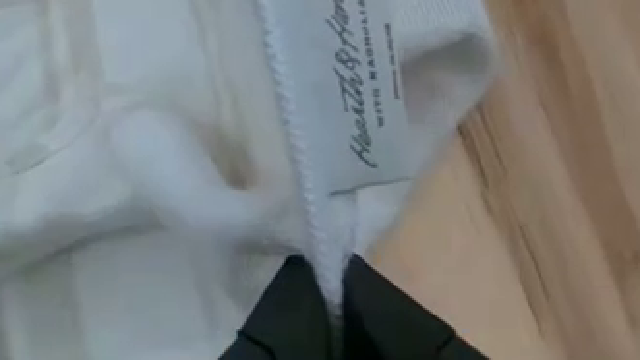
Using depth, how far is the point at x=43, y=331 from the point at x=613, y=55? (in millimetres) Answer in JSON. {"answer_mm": 228}
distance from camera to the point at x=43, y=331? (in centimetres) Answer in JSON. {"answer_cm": 20.0}
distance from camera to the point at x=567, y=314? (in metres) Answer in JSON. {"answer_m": 0.228}
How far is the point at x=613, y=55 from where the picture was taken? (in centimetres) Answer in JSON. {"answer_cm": 24.2}
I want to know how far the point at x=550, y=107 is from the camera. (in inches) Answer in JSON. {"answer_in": 9.3}
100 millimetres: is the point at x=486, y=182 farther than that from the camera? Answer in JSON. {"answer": true}
